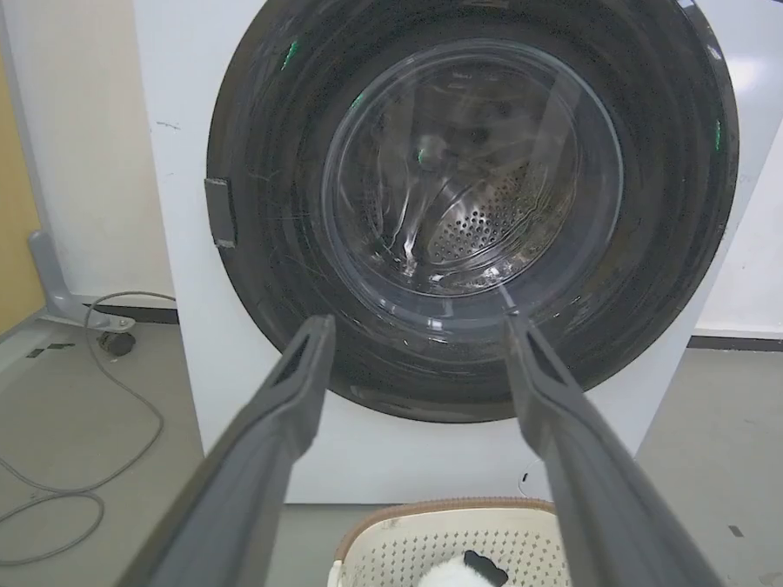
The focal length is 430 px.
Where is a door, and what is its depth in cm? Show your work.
Location: (658, 174)
Endpoints: (209, 211), (728, 211)
Span in the image = 728 - 209 = 519 px
Physical span ≈ 48.4 cm
Distance = focal length * physical span / span in the image = 430 * 48.4 / 519 = 40.1 cm
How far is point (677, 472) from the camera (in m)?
0.782
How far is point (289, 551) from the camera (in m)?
0.582
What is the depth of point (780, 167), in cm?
95.6
